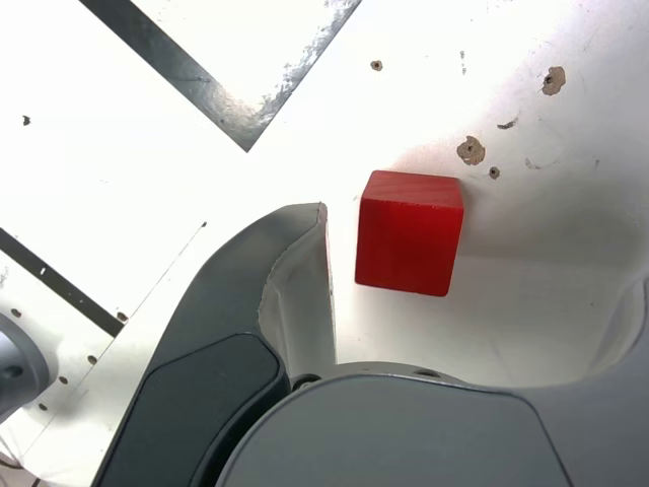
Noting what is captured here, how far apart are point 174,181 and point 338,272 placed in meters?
0.104

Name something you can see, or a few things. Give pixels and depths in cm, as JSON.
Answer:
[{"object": "red cube", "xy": [410, 231], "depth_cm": 15.5}]

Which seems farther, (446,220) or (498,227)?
(498,227)

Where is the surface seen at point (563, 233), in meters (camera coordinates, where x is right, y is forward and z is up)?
(0.111, 0.181, 0.005)

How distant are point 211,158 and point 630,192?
0.640 ft

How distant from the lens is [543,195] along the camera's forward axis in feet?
0.576

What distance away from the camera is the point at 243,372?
2.68 inches

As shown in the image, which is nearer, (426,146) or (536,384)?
(426,146)

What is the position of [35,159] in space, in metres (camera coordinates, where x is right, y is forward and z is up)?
(-0.173, 0.238, 0.051)

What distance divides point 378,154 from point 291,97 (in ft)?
0.159

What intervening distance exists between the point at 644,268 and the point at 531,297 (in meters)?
0.048

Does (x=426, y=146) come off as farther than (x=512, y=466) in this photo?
Yes

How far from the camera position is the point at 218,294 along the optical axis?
0.280 ft

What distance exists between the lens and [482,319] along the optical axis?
0.210 meters

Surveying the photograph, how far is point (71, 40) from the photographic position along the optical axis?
0.199 m

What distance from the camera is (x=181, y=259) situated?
24.4cm

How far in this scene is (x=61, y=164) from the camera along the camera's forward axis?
0.771 ft

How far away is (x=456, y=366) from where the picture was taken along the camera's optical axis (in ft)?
0.749
